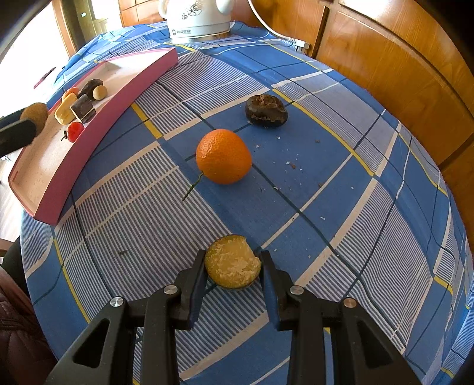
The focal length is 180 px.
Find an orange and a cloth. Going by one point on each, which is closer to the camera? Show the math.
Orange: at (222, 155), depth ≈ 11.8 cm
Cloth: at (363, 221), depth ≈ 14.0 cm
Depths: 11.8 < 14.0
Answer: orange
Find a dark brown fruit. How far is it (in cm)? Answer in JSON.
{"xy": [265, 110], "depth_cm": 15.6}
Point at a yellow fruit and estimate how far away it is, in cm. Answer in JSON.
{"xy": [233, 266], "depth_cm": 10.0}
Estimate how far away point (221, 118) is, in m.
0.17
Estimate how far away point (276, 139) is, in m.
0.17
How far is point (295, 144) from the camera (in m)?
0.17
